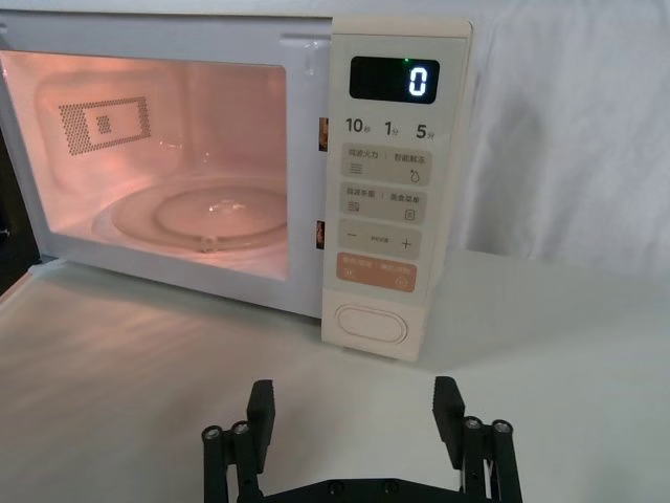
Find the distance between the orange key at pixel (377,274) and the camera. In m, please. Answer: 0.302
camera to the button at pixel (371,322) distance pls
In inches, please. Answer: 12.7
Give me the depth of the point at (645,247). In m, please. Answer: 0.554
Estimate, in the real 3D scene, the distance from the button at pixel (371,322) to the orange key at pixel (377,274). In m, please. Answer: 0.044
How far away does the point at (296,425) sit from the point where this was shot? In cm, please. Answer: 28.6
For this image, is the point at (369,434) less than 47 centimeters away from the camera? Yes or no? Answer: Yes.
